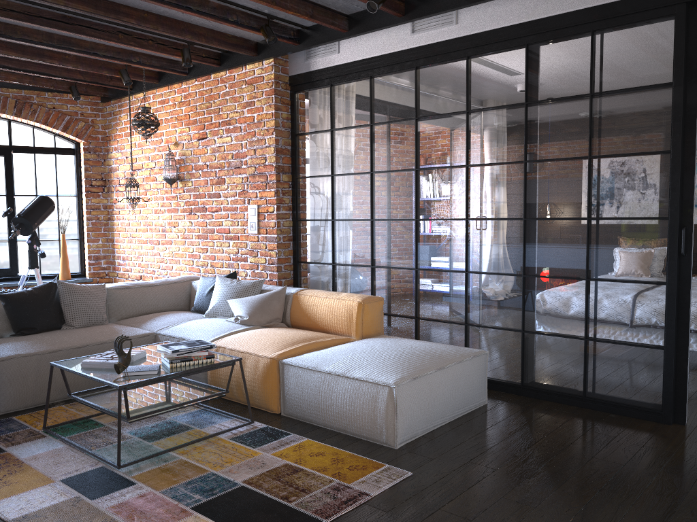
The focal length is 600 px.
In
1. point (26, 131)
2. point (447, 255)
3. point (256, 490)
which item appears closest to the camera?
point (256, 490)

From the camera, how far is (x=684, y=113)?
11.1 ft

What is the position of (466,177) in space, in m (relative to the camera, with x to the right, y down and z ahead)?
(0.83, -0.61, 4.23)

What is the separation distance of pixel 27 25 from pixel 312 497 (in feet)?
14.0

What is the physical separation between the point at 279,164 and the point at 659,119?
2998mm

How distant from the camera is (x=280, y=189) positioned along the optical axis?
5.29 metres

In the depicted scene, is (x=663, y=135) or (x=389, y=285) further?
(x=389, y=285)

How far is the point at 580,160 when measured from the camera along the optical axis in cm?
373

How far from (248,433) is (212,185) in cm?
308

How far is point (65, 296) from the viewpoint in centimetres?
451

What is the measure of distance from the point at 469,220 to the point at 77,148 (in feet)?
16.7

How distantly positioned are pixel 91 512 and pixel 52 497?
0.87 ft

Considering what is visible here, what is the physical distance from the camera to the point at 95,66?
5702 mm

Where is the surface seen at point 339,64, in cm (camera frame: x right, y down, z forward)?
(-7, -163, 490)

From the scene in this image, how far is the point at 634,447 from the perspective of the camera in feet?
10.3

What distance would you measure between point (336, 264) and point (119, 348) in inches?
93.6

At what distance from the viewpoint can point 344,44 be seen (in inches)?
191

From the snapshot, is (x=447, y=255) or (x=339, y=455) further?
(x=447, y=255)

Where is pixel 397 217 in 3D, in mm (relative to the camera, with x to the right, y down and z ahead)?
(376, -369, 4661)

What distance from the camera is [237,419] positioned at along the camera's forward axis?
11.9ft

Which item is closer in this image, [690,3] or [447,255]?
[690,3]

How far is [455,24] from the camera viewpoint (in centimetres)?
418

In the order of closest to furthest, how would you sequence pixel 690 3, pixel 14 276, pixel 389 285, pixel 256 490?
1. pixel 256 490
2. pixel 690 3
3. pixel 389 285
4. pixel 14 276
